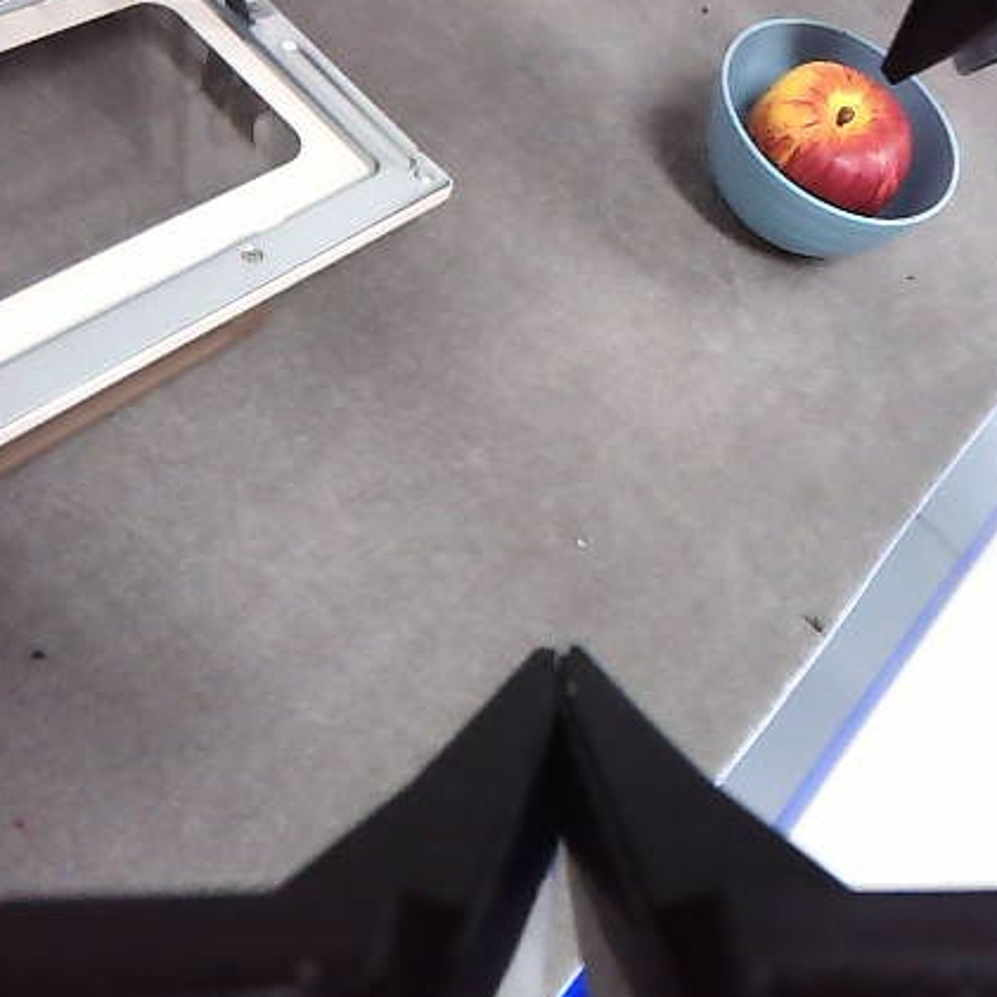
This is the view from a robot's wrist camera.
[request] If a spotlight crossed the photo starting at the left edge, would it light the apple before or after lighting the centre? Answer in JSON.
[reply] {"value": "after"}
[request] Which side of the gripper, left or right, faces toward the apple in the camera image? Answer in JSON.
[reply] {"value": "right"}
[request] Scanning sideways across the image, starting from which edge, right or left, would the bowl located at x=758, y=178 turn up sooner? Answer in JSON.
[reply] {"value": "right"}
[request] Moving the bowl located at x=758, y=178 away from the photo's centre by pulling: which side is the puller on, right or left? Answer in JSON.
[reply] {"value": "right"}
